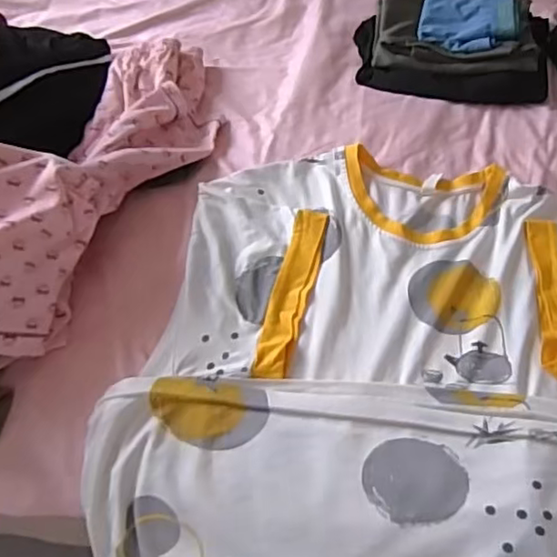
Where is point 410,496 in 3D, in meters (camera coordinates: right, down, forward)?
(0.120, 0.188, 0.562)

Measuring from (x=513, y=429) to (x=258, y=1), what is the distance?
0.762 metres

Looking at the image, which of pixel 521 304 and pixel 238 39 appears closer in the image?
pixel 521 304

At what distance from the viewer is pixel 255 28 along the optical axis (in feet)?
3.075

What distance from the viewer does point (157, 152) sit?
742 millimetres

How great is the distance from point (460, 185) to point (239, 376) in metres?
0.355

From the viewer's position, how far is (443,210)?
72.1 centimetres

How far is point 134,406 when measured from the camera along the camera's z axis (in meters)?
0.626

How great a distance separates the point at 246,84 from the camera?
0.874 meters

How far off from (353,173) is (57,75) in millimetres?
384

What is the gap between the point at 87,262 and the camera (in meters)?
0.731

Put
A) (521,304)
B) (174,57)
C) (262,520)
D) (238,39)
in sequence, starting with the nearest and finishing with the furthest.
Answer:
(262,520) → (521,304) → (174,57) → (238,39)

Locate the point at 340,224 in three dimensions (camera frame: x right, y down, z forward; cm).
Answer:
(7.6, -6.8, 71.4)

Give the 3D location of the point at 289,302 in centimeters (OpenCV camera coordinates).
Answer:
(1.6, 2.1, 67.2)

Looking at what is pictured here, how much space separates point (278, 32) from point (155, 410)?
60.6 centimetres

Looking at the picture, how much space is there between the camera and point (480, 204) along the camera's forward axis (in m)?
0.721

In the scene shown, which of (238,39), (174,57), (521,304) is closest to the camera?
(521,304)

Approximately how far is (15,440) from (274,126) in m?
0.457

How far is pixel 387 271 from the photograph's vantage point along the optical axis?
2.236 ft

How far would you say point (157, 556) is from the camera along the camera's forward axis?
594 millimetres

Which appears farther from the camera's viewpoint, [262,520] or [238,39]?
[238,39]

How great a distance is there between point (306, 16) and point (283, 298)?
0.517 metres
